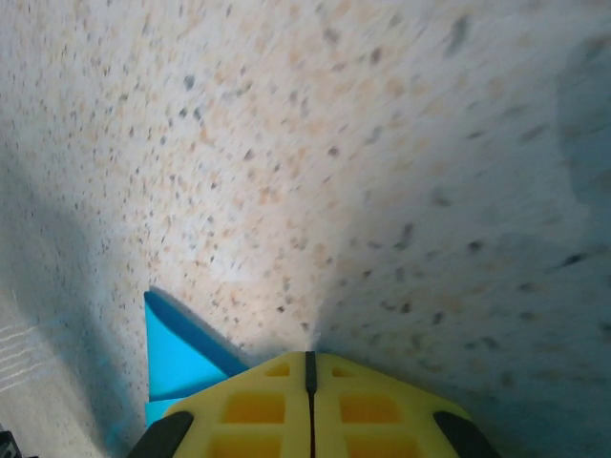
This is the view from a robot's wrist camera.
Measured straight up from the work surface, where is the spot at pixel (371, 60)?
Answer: It's 0.0 centimeters up.
